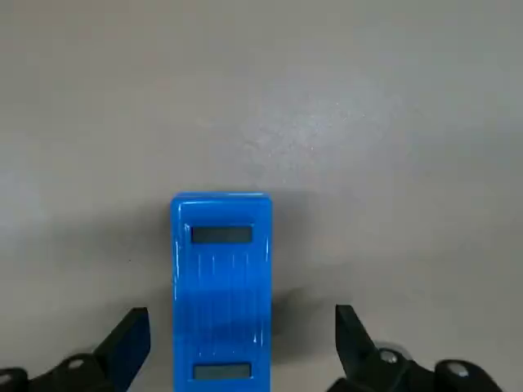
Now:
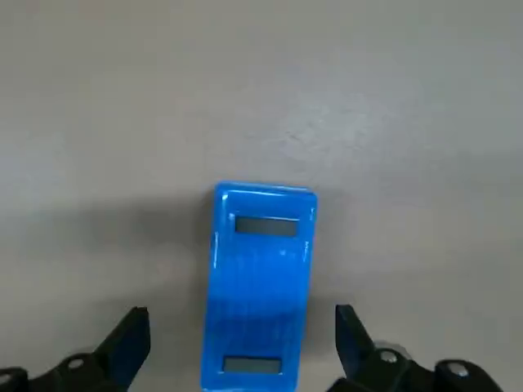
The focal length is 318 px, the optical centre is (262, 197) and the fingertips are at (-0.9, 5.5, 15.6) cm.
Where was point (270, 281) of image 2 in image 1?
[232, 287]
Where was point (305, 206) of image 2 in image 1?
[259, 210]
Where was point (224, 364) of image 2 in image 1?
[194, 372]
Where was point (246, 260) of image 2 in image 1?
[205, 269]
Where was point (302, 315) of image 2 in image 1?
[267, 319]
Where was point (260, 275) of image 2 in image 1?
[221, 282]
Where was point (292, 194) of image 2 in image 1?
[245, 200]
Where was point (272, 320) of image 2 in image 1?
[237, 326]
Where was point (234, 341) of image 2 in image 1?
[203, 349]
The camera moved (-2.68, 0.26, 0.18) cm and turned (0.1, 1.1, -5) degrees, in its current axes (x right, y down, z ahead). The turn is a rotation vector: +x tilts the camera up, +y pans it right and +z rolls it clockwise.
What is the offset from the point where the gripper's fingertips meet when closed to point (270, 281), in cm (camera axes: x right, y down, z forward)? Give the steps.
Same point in image 1: (232, 287)
Lens distortion: small
With the camera's turn undone = (232, 287) rotated by (-0.1, -1.1, 5) degrees = (218, 285)
Shift in x = 218 - 270 = -52 px
Pixels from centre = 218 - 262 = -44 px
Depth = (focal length × move right - pixels from centre × move ahead) / shift = (318 × (-2.68) - (-44) × 0.18) / (-52) = (-852.24 - (-7.92)) / (-52) = -844.32 / (-52) = 16.2 cm
Right of the camera = (x - centre x) × depth / focal length = (270 - 262) × 16.2 / 318 = 0.4 cm
Down from the camera = (y - centre y) × depth / focal length = (281 - 197) × 16.2 / 318 = 4.3 cm
Offset = (right, down, depth) - fingertips = (0.4, 4.3, 16.2) - (-0.9, 5.5, 15.6) = (1.3, -1.2, 0.6) cm
Between the fingers? maybe
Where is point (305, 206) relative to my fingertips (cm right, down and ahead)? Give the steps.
Same point in image 1: (259, 210)
Lens distortion: small
With the camera's turn undone = (259, 210) rotated by (-0.1, -1.1, 5) degrees = (252, 210)
Shift in x = 252 - 305 = -53 px
Pixels from centre = 252 - 262 = -10 px
Depth = (focal length × move right - pixels from centre × move ahead) / shift = (318 × (-2.68) - (-10) × 0.18) / (-53) = (-852.24 - (-1.8)) / (-53) = -850.44 / (-53) = 16.0 cm
Right of the camera = (x - centre x) × depth / focal length = (305 - 262) × 16.0 / 318 = 2.2 cm
Down from the camera = (y - centre y) × depth / focal length = (206 - 197) × 16.0 / 318 = 0.5 cm
Offset = (right, down, depth) - fingertips = (2.2, 0.5, 16.0) - (-0.9, 5.5, 15.6) = (3.1, -5.0, 0.4) cm
Between the fingers? no
